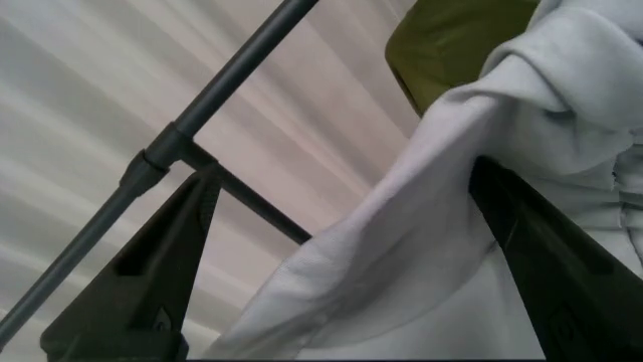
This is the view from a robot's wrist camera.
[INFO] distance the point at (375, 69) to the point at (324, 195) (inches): 18.7
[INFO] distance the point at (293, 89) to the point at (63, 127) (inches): 24.3
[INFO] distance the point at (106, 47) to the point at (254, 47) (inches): 23.8
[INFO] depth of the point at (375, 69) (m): 1.055
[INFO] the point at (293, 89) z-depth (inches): 39.4
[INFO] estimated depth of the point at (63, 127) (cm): 81.2
